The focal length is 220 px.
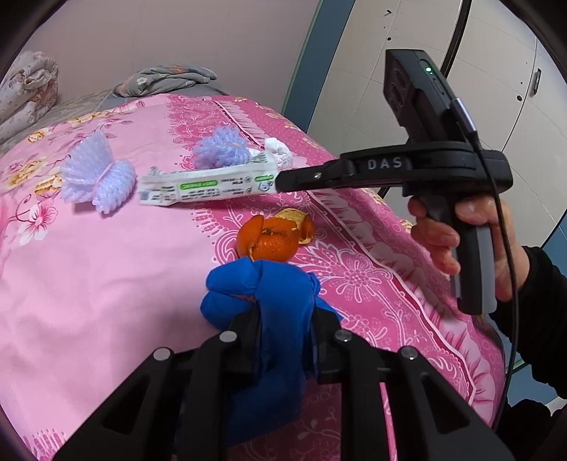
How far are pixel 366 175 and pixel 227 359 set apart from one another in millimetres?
119

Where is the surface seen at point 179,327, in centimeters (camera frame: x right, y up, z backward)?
(-6.3, -5.2, -11.3)

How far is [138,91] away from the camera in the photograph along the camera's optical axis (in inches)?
24.00

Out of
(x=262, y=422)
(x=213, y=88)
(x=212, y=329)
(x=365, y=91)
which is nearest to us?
(x=262, y=422)

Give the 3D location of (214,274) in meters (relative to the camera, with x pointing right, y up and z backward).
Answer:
(-0.042, -0.020, -0.126)

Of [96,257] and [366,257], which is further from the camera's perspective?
[366,257]

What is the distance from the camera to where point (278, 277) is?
10.9 cm

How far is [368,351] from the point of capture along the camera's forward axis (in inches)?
2.64

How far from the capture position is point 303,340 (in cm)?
8.6

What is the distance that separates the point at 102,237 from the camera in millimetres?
138

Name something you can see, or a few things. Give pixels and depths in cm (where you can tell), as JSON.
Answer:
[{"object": "tiled floor", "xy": [487, 77]}, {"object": "pink bedspread", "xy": [106, 284], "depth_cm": 11.6}, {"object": "orange peel", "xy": [274, 236], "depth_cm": 14.7}, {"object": "crumpled blue wad", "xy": [269, 284], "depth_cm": 10.6}]

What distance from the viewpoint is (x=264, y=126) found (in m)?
0.416

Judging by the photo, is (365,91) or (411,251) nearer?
(411,251)

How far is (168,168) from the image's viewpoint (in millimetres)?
220

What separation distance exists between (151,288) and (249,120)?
411mm

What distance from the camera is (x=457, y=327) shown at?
15.6cm

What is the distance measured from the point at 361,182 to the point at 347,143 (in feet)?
3.904

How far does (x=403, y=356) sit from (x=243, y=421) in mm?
64
